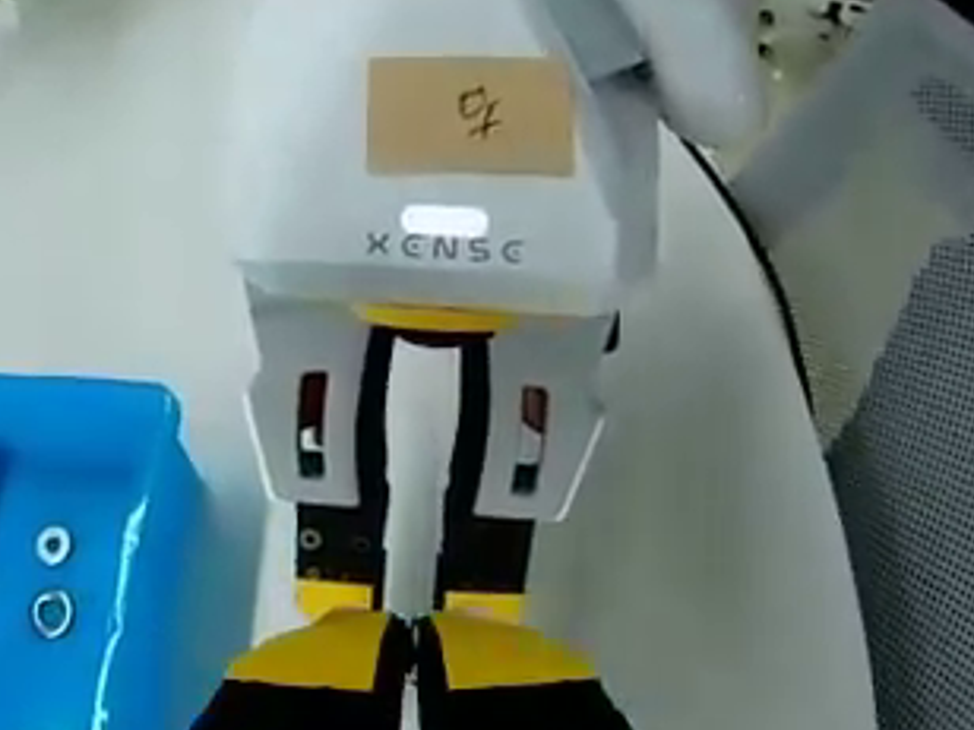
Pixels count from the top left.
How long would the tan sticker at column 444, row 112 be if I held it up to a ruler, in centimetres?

2.6 cm

